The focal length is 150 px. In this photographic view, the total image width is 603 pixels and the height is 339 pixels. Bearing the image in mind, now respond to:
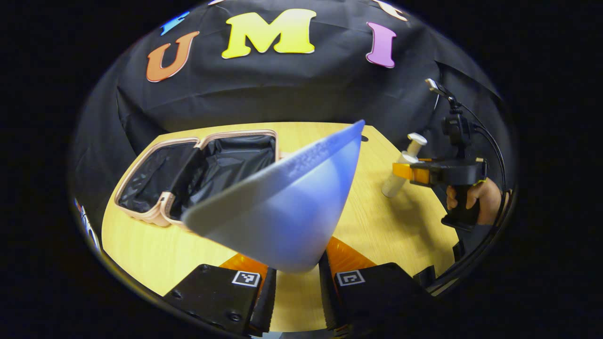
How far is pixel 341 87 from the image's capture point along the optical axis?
49.0 cm

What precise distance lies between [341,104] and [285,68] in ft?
0.923

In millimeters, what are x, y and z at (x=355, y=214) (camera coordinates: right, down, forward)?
(117, 103, 293)

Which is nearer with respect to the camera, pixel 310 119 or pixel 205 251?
pixel 205 251

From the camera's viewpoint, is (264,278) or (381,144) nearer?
(264,278)

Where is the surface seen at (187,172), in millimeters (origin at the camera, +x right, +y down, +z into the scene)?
(-257, 1, 273)

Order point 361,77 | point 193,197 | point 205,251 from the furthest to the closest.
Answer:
point 361,77
point 193,197
point 205,251

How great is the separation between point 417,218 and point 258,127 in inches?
24.71

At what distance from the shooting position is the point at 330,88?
0.494 meters

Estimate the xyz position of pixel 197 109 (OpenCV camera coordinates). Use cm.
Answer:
(-43.4, -29.7, 47.6)

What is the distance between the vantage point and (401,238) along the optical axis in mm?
244

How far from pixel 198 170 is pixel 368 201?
16.57 inches

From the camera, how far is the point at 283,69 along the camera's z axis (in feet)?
1.364

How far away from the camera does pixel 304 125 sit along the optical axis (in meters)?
0.586

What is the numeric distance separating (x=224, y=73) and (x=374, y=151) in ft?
2.091

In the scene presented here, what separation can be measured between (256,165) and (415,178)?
1.118ft

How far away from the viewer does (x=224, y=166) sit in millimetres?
350

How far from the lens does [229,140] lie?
0.379m

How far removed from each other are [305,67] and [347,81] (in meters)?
0.177

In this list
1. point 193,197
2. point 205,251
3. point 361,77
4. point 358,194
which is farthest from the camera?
point 361,77

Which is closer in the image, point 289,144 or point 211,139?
point 211,139

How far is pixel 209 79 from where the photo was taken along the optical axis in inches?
15.26

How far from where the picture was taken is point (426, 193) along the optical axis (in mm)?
341
